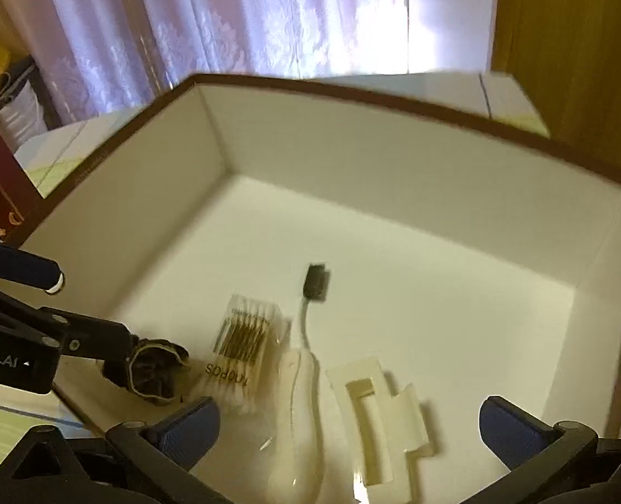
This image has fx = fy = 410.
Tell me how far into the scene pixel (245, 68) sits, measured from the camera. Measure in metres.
1.379 metres

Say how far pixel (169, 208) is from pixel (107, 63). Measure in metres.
1.271 metres

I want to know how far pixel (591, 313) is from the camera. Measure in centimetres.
19.5 centimetres

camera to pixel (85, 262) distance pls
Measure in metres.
0.290 metres

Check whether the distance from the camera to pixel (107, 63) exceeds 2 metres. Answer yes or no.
no

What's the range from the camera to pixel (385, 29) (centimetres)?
122.2 centimetres

